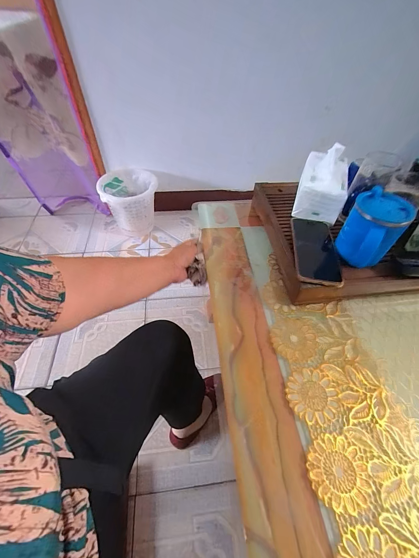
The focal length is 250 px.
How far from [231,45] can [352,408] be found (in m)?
0.650

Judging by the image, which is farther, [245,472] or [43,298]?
[245,472]

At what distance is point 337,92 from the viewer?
0.751m

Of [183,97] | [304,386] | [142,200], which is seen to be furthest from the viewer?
[142,200]

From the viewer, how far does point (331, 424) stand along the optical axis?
13.46 inches

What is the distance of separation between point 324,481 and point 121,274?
0.388 metres

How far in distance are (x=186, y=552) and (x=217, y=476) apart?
0.157 meters

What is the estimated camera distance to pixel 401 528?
0.278m

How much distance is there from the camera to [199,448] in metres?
0.699

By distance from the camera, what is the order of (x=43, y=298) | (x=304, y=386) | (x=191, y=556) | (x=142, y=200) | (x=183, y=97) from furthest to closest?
(x=142, y=200) > (x=183, y=97) > (x=191, y=556) > (x=304, y=386) > (x=43, y=298)

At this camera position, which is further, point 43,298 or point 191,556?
point 191,556

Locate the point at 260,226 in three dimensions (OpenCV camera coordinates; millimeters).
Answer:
(123, -126, 590)

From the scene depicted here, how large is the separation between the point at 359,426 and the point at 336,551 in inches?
5.42

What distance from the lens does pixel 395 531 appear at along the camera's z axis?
0.277m

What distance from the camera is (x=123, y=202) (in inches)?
41.37

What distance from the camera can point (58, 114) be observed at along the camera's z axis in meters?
0.964

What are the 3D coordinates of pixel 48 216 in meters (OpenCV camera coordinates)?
(-0.864, -0.337, 1.323)

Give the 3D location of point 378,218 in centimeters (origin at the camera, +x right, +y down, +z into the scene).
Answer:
(26.0, -9.3, 38.0)

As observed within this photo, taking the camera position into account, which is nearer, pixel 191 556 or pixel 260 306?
pixel 260 306

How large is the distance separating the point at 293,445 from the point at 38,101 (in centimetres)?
132.6

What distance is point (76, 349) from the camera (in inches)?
34.03

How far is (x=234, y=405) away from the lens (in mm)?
361

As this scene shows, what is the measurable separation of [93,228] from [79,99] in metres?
0.565
